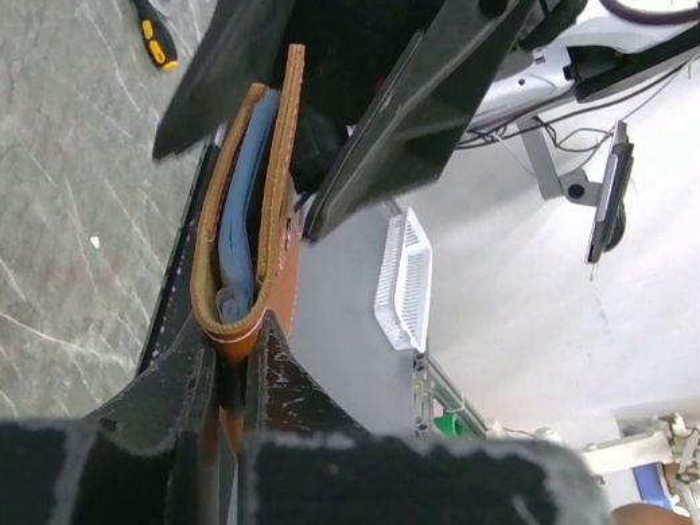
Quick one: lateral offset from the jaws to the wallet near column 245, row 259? Right 0.2 centimeters.
